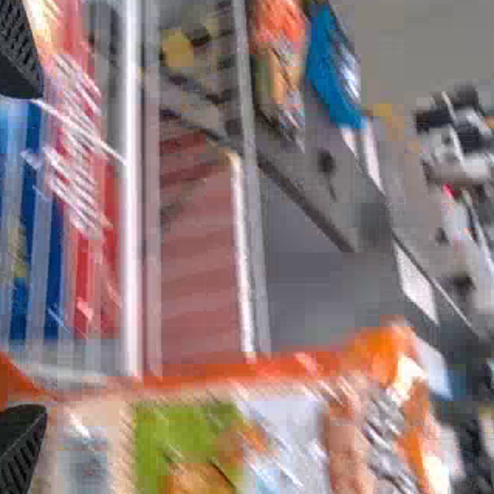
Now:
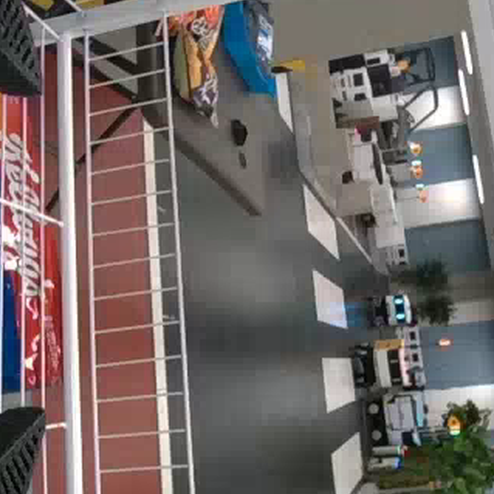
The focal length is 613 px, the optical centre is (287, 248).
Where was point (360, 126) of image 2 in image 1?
[451, 184]
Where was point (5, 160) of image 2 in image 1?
[58, 76]
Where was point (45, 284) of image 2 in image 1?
[101, 218]
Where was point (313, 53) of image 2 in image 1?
[400, 94]
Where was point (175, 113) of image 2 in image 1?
[259, 132]
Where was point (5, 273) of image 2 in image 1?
[54, 197]
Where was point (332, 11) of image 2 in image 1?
[417, 49]
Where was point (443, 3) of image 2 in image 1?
out of view
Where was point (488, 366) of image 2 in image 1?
out of view
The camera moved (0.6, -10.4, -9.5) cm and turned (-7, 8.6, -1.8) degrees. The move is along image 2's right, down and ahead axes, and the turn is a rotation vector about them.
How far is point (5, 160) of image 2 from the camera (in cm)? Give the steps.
Match in image 1: (58, 76)
Lens distortion: small
Without the rotation = (58, 76) rotated by (7, -8.6, 1.8) degrees = (-60, -34)
Parallax in y = -34 - 160 = -194 px
Pixels from centre = -34 - 248 = -282 px
Depth = (focal length * move down - pixels from centre * move ahead) / parallax = (613 * (-10.4) - (-282) * (-9.5)) / (-194) = (-6375.2 - 2679) / (-194) = -9054.2 / (-194) = 46.7 cm
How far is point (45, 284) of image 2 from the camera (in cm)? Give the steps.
Match in image 1: (101, 218)
Lens distortion: small
Without the rotation = (101, 218) rotated by (7, -8.6, 1.8) degrees = (-6, 130)
Parallax in y = 130 - 284 = -154 px
Pixels from centre = 130 - 248 = -118 px
Depth = (focal length * move down - pixels from centre * move ahead) / parallax = (613 * (-10.4) - (-118) * (-9.5)) / (-154) = (-6375.2 - 1121) / (-154) = -7496.2 / (-154) = 48.7 cm
